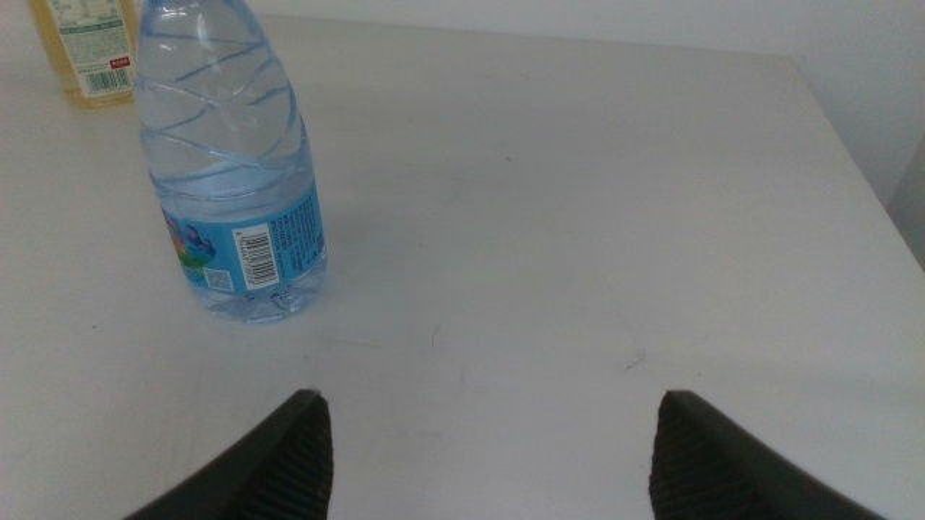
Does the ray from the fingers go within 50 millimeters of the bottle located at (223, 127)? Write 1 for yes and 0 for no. 0
